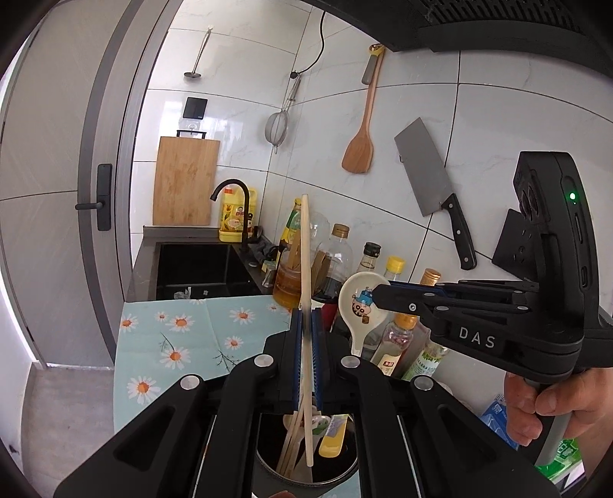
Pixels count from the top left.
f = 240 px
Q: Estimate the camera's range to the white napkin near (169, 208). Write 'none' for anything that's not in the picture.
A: none
